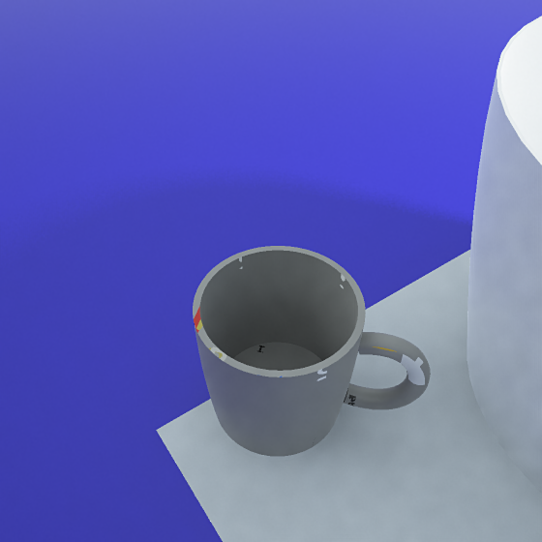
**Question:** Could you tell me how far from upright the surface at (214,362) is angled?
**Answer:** Roughly 0 deg

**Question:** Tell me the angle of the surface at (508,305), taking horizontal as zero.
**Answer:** Roughly 80 deg

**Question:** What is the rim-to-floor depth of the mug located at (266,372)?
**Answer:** Roughly 2.6 in

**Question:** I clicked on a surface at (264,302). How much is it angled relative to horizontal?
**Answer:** Roughly 87 deg

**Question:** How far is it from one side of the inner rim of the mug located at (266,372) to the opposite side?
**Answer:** Roughly 2.6 in

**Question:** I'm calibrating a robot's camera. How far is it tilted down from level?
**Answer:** Roughly 45 deg

